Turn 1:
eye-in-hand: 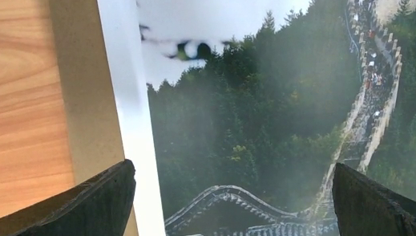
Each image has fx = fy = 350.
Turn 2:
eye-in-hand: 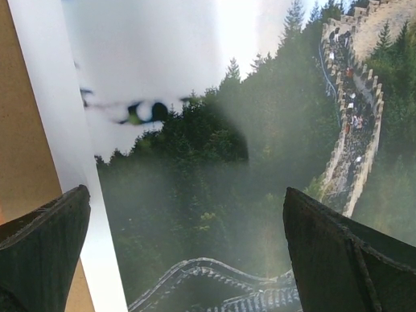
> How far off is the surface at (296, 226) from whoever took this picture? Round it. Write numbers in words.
Thirteen centimetres
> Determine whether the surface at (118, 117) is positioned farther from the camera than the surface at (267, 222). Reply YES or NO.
NO
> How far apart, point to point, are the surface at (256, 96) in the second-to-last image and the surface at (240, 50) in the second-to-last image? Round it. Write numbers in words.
Three centimetres
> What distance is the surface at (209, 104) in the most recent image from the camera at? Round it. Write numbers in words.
Fifteen centimetres
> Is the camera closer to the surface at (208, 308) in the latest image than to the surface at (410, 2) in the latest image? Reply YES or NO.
NO
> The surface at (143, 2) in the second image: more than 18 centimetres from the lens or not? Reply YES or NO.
NO
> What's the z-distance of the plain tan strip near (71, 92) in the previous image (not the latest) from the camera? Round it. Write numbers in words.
Eighteen centimetres
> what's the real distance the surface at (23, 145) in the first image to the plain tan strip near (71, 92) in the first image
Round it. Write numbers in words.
Four centimetres
